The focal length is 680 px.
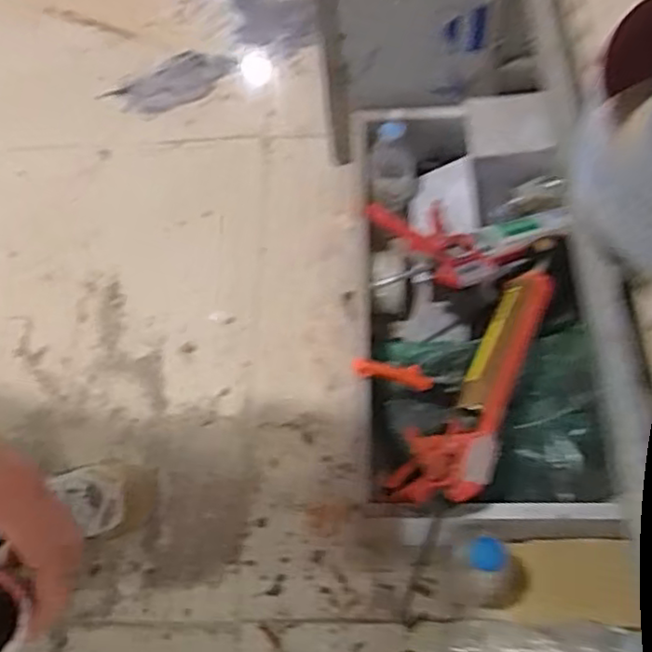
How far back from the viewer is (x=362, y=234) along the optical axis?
111.0cm

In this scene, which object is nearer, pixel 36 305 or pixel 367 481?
pixel 367 481

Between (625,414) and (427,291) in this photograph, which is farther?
(427,291)

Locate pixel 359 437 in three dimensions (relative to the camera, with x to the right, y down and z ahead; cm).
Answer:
(4.6, 15.5, 94.4)

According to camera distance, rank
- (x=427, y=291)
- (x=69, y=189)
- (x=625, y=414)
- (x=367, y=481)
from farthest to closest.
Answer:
(x=69, y=189), (x=427, y=291), (x=367, y=481), (x=625, y=414)

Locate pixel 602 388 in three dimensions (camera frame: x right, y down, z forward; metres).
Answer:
(0.198, 0.045, 0.486)

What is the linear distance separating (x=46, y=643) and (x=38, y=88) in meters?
1.034

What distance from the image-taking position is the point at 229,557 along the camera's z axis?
88.5 cm

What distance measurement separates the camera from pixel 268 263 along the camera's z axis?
1.099m

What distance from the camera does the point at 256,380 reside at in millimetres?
1005

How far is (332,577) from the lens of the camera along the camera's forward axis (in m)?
0.865

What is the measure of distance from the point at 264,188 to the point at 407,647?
0.756 m

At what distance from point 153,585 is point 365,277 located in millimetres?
539

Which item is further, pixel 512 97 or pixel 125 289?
pixel 125 289

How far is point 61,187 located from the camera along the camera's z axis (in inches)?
48.16

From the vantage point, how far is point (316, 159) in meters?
1.198

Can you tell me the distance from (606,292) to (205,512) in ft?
2.029

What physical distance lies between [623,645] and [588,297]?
0.406 meters

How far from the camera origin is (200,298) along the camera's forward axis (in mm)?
1088

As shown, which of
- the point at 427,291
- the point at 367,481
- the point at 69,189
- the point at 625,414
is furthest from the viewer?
the point at 69,189

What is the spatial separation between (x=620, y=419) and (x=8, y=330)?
936mm

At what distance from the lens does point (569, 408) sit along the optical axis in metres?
0.820

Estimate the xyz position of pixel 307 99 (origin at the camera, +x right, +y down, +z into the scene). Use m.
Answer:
(-0.034, -0.424, 1.268)
